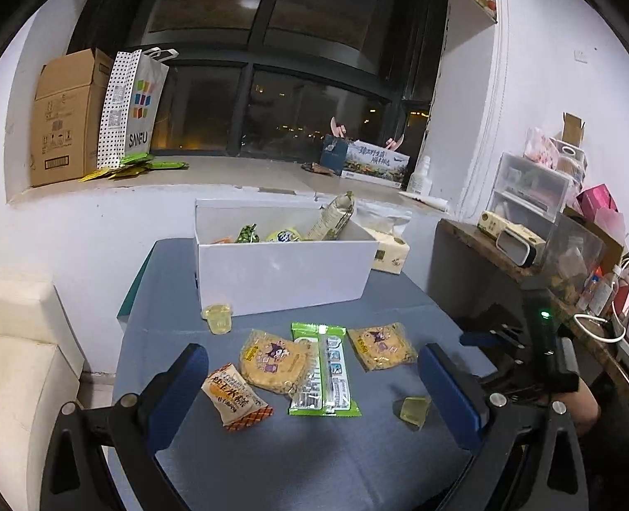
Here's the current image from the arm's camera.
<question>Please identify which of the yellow Kuromi cracker pack at 276,364 and the cluttered wooden shelf at 476,244 is nearest the camera.</question>
<answer>the yellow Kuromi cracker pack</answer>
<question>what is the distance from camera to the surface at 383,176 minus the distance to the orange-white packet at 236,398
No need to be exact. Spell it out.</question>
<answer>seven hundred fifty-seven millimetres</answer>
<question>Hey, which is nearer the camera, the blue table at 278,461 or the green packet at 325,370?</question>
<answer>the blue table</answer>
<question>Range to the surface at 121,134? No need to be exact. Spell it out.</question>
<answer>five hundred thirty-two millimetres</answer>
